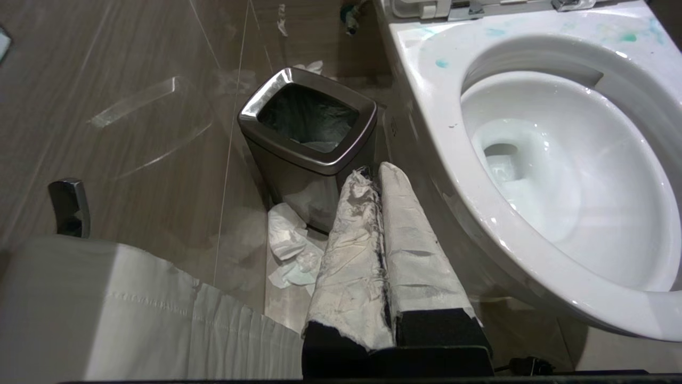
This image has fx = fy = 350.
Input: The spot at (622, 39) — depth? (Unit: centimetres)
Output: 50.8 cm
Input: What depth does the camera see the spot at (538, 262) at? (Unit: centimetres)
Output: 35.1 cm
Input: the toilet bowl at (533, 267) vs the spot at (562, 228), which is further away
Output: the spot at (562, 228)
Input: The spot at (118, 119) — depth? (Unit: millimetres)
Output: 322 mm
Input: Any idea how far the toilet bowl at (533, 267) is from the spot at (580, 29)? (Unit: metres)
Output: 0.407 m
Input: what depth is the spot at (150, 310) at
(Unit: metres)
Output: 0.169 m
